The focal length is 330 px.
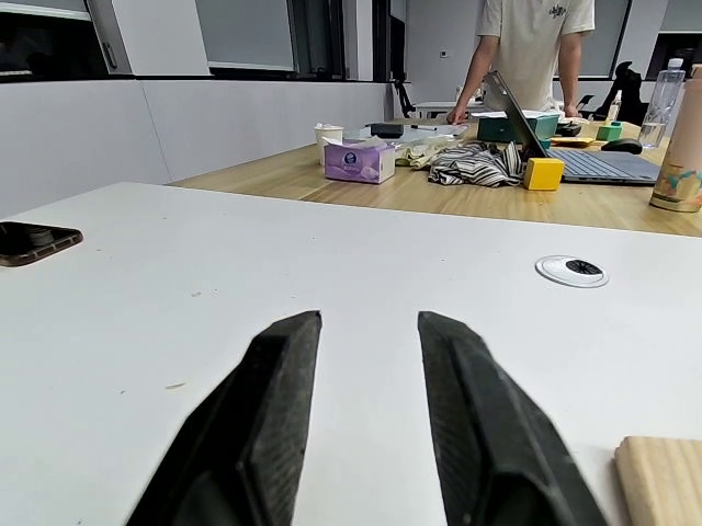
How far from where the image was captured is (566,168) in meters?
0.653

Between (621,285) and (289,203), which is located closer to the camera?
(621,285)

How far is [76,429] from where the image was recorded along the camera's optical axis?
6.93 inches

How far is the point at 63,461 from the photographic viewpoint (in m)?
0.160

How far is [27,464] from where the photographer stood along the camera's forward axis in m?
0.159

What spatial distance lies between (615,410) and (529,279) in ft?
0.449

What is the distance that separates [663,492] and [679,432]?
0.059 metres

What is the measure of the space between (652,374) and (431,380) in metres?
0.196

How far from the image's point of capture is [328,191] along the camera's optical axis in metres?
0.604

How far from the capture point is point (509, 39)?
1297 millimetres

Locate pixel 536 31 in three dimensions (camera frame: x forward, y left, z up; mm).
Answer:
(1244, -663, 962)

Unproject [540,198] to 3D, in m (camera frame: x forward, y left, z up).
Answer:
(0.528, -0.285, 0.139)

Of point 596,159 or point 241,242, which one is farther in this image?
point 596,159

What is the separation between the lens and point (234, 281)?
0.304m

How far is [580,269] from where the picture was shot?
0.993 ft

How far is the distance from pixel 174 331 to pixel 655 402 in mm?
306

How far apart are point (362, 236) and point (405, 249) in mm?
59

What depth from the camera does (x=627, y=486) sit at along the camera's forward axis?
135mm

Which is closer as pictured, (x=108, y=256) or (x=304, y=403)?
(x=304, y=403)

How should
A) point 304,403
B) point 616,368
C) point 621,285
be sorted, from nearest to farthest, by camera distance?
point 304,403, point 616,368, point 621,285

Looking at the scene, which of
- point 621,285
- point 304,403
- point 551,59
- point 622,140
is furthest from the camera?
point 551,59

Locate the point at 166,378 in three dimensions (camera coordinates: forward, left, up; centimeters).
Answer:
(20.6, 12.0, -5.7)

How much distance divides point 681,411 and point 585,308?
9.6 cm
